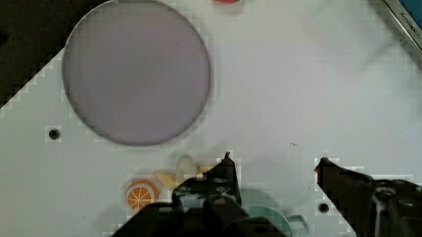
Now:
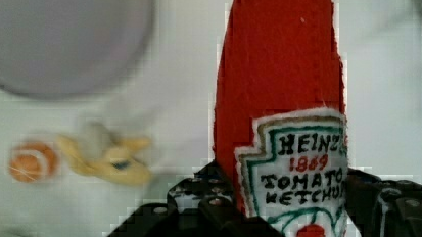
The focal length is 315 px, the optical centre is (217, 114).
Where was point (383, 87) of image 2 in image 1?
[275, 49]
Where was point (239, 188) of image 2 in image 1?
moved
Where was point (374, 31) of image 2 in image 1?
[265, 7]
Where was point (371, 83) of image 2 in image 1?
[266, 47]
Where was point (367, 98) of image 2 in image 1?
[264, 59]
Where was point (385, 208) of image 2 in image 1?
on the gripper
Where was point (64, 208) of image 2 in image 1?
[65, 170]
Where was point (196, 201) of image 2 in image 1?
on the gripper
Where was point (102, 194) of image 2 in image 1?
[89, 156]
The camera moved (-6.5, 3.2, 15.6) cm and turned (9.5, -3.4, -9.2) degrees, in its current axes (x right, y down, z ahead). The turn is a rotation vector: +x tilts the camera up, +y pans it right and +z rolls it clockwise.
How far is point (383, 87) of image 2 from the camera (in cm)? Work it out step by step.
Match in image 1: (275, 49)
Lens distortion: small
Corrected for the turn = (275, 49) rotated by (-9.5, 3.4, 9.2) degrees = (299, 113)
Disparity in x = 299 - 383 = -84 px
Pixels from centre = 299 - 217 = 82 px
Depth = (focal length · move right - pixels from centre · move ahead) / disparity = (315 · (-6.5) - 82 · 15.6) / (-84) = (-2047.5 - 1279.2) / (-84) = -3326.7 / (-84) = 39.6 cm
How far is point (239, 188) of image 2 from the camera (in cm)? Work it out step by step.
Match in image 1: it moved, so can't triangulate
Estimated depth ≈ 12.8 cm
